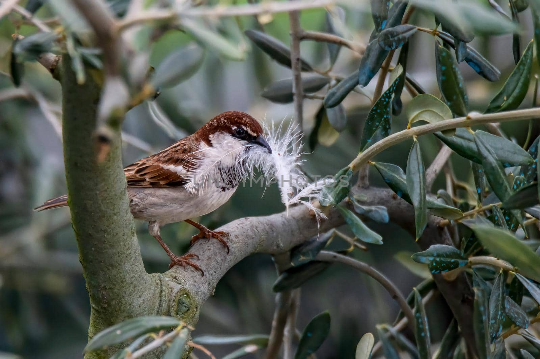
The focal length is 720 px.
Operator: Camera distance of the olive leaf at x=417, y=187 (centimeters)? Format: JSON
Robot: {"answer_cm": 41.5}
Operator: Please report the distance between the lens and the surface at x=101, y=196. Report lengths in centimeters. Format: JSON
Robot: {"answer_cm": 39.7}
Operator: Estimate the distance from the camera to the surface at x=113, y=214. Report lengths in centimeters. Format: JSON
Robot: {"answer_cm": 40.6}
